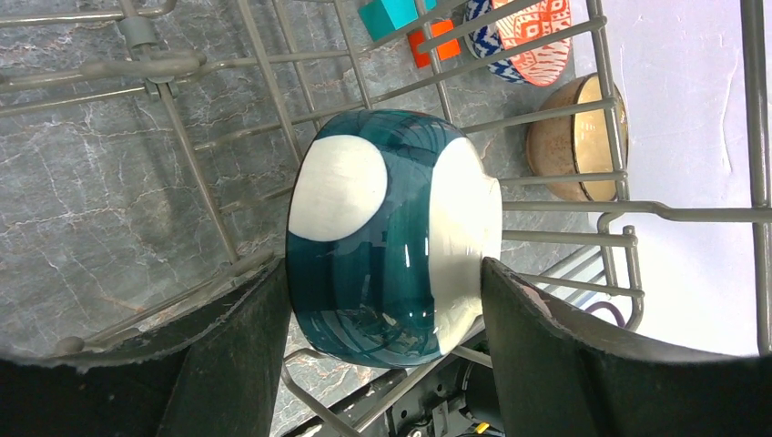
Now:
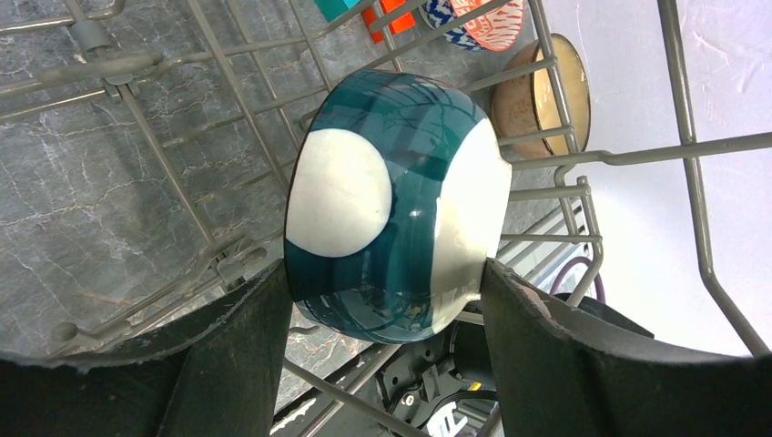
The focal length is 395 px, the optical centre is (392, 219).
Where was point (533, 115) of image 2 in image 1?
[570, 153]
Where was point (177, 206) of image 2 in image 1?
[206, 215]
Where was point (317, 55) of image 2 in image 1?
[360, 75]
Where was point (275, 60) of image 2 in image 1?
[318, 77]
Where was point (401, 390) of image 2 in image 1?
[409, 424]
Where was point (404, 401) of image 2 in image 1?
[411, 436]
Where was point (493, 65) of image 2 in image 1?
[532, 97]
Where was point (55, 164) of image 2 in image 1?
[94, 164]
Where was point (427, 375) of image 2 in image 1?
[437, 412]
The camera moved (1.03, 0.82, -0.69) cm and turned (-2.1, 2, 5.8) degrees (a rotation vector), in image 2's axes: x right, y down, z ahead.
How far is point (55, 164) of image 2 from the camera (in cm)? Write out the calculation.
Same point in image 1: (94, 164)
Lens distortion: small
Without the rotation = (94, 164) rotated by (2.1, -2, -5.8) degrees = (65, 180)
Shift in y = 180 - 164 = 16 px
Pixels from centre = 180 - 219 = -39 px
Depth = (focal length * move down - pixels from centre * move ahead) / shift = (395 * 0.82 - (-39) * (-0.69)) / 16 = (323.9 - 26.91) / 16 = 296.99 / 16 = 18.6 cm
